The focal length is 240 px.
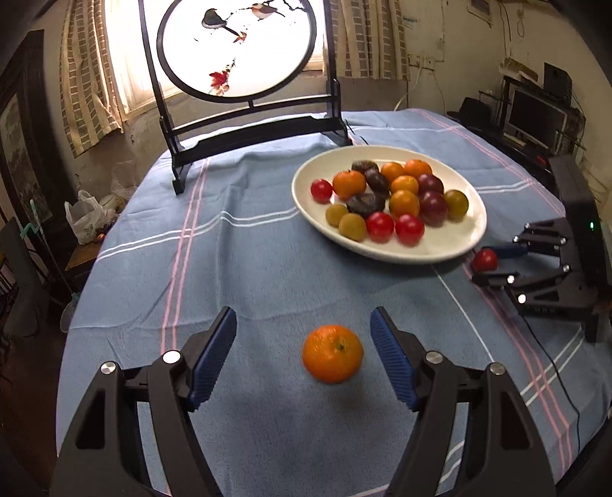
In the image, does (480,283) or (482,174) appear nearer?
(480,283)

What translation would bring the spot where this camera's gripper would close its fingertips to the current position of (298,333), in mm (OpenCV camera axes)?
(-3, 32, 53)

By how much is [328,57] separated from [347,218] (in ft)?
1.18

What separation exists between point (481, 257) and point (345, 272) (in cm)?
14.8

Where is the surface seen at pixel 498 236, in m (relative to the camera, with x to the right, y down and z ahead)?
(0.255, -0.020, 0.227)

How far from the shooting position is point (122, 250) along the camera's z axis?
0.884 ft

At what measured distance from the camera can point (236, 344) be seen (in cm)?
17.7

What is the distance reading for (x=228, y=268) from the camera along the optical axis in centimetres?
23.1

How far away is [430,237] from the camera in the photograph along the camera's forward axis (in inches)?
9.42

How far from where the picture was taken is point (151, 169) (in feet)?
1.55

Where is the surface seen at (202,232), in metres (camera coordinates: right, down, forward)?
(-0.129, -0.025, 0.284)

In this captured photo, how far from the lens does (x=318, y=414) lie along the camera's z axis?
135 millimetres

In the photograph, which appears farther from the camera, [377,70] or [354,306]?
[377,70]

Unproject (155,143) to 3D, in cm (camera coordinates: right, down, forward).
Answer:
(-74.0, -54.2, 91.9)

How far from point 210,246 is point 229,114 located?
0.920ft

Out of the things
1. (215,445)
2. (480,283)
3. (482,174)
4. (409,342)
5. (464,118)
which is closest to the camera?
(409,342)

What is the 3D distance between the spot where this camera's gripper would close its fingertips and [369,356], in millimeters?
77

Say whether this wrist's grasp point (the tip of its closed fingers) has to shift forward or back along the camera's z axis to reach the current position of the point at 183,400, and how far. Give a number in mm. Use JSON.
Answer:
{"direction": "back", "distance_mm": 73}

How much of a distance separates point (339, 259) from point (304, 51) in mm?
407

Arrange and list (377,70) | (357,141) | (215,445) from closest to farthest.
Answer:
(215,445) → (357,141) → (377,70)

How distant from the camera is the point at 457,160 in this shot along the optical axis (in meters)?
0.39

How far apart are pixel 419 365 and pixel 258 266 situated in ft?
0.62

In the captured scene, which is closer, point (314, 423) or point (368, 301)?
point (314, 423)

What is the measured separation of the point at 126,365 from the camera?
15.8cm

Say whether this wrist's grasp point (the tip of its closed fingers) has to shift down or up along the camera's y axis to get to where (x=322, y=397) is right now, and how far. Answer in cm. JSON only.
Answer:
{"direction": "down", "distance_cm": 6.9}

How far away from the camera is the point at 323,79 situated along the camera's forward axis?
0.91 meters

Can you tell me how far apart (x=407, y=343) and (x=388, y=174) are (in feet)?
0.86
